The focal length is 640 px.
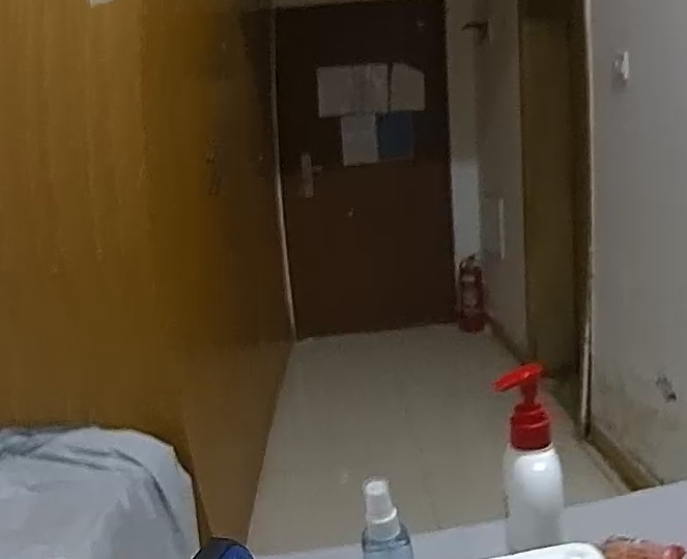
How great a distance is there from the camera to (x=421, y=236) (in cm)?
395.4

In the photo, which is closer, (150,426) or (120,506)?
(120,506)

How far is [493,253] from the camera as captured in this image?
359.1cm

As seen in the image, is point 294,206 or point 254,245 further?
point 294,206

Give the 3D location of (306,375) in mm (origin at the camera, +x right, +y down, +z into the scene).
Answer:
(-206, 507, 3402)

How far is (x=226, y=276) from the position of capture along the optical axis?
7.259ft

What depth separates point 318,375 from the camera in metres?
3.379

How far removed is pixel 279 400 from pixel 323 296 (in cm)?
107.3

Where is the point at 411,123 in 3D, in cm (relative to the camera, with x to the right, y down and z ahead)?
(38.7, -95.3, 383.5)

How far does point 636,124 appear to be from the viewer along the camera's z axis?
167.3cm

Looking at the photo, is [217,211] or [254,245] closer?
[217,211]

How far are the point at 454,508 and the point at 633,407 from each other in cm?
66.7

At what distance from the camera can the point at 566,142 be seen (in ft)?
8.750

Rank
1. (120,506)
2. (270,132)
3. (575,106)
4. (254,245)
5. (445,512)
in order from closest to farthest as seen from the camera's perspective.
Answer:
1. (120,506)
2. (445,512)
3. (575,106)
4. (254,245)
5. (270,132)

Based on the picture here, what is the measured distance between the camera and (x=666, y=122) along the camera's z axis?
1.481 meters

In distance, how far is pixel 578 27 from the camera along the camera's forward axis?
2.054m

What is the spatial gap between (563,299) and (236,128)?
163.3cm

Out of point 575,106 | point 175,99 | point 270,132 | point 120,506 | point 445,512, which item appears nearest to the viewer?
point 120,506

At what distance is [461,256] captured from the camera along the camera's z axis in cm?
397.2

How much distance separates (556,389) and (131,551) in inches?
84.29

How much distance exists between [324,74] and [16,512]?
10.437 ft

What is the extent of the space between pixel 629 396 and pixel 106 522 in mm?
1558

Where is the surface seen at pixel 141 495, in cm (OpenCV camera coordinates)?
(-44.9, 43.1, 125.8)
